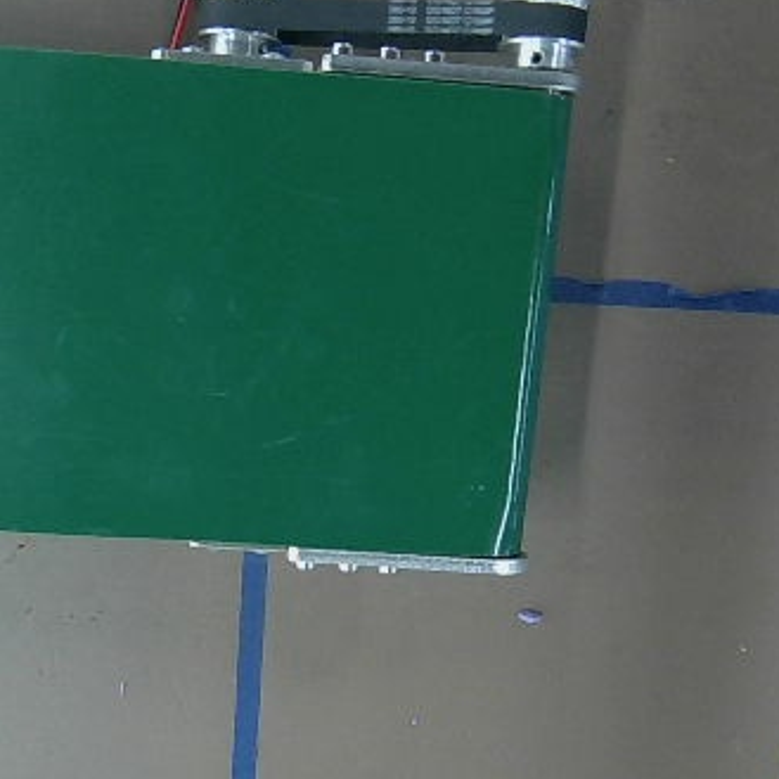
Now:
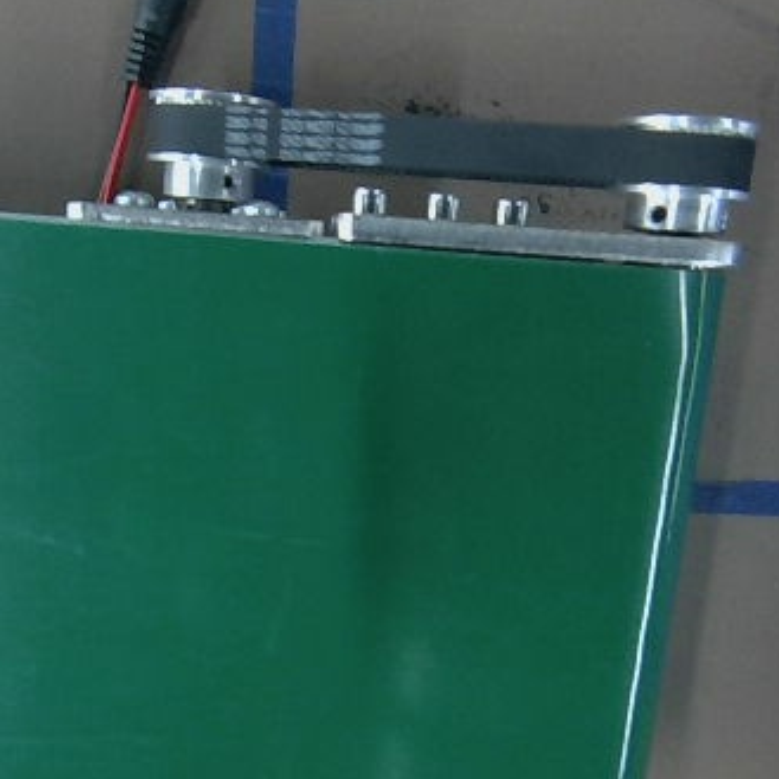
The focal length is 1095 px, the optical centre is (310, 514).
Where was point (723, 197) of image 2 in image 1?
[567, 45]
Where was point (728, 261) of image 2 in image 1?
[572, 87]
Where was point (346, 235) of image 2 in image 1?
[326, 67]
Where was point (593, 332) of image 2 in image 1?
[486, 133]
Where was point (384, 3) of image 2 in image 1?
out of view
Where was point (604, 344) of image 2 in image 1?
[494, 141]
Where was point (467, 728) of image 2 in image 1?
[411, 402]
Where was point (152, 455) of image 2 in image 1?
[206, 214]
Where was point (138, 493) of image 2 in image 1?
[196, 239]
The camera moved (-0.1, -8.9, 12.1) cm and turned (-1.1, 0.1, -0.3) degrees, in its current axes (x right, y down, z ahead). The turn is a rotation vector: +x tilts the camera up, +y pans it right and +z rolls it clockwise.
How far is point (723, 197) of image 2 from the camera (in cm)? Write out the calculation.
Same point in image 1: (567, 45)
Lens distortion: small
With the camera's turn undone = (567, 45) rotated by (1.1, -0.1, 0.3) degrees = (570, 21)
Parallax in y = 21 - 197 = -176 px
Pixels from centre = 21 - 514 = -493 px
Depth = (focal length * move down - pixels from centre * move ahead) / parallax = (1095 * (-8.9) - (-493) * 12.1) / (-176) = (-9745.5 - (-5965.3)) / (-176) = -3780.2 / (-176) = 21.5 cm
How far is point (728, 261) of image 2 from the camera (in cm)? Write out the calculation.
Same point in image 1: (572, 87)
Lens distortion: small
With the camera's turn undone = (572, 87) rotated by (1.1, -0.1, 0.3) degrees = (574, 64)
Parallax in y = 64 - 261 = -197 px
Pixels from centre = 64 - 514 = -450 px
Depth = (focal length * move down - pixels from centre * move ahead) / parallax = (1095 * (-8.9) - (-450) * 12.1) / (-197) = (-9745.5 - (-5445)) / (-197) = -4300.5 / (-197) = 21.8 cm
